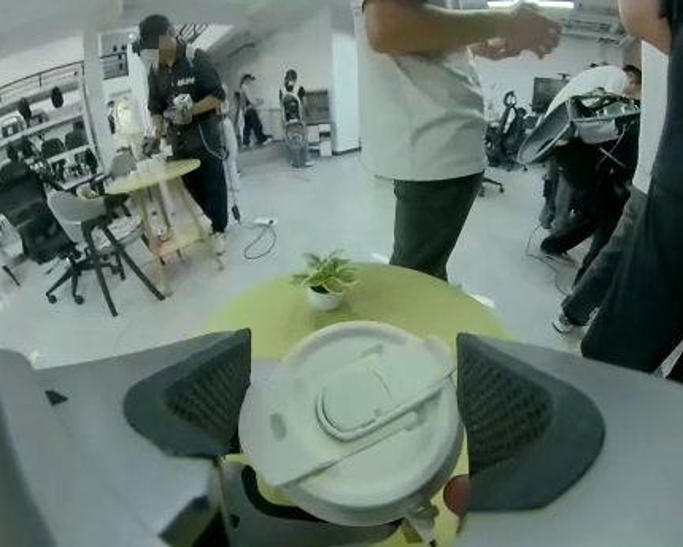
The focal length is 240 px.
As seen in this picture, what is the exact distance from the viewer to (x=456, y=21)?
0.21 metres

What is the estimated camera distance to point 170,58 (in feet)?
3.02

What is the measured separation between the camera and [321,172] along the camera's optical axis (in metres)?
3.34

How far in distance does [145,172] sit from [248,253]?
0.90 metres

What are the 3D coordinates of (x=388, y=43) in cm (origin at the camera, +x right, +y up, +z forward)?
(7.0, 34.8, 25.7)

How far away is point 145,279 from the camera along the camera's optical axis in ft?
4.25

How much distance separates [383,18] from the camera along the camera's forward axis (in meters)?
0.22

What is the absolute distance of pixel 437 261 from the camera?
562mm

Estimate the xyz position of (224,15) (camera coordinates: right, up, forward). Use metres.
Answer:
(-2.027, 4.011, 2.251)

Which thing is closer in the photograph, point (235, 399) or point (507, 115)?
point (235, 399)

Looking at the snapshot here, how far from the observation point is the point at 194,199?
1.68 m

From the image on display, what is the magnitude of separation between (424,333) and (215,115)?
1.85 metres

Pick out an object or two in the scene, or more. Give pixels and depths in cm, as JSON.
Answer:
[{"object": "person", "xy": [416, 58], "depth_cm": 29.3}]

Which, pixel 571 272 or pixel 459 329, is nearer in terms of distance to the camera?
pixel 459 329

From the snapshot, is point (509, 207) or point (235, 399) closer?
point (235, 399)

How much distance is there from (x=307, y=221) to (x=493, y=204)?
194.6 cm

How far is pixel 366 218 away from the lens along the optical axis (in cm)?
211.0

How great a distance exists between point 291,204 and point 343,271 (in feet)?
7.46
